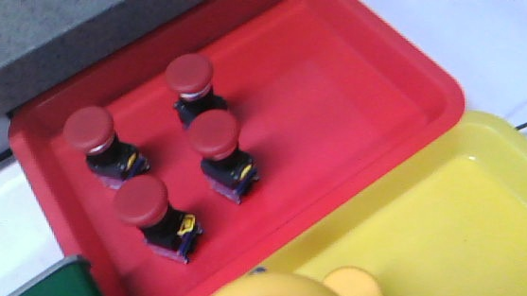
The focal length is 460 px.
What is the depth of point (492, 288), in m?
0.330
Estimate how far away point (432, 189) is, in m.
0.368
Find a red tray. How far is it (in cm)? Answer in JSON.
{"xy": [334, 98], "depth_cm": 42.0}
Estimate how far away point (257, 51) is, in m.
0.456
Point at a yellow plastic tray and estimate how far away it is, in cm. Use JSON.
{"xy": [465, 232], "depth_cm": 35.0}
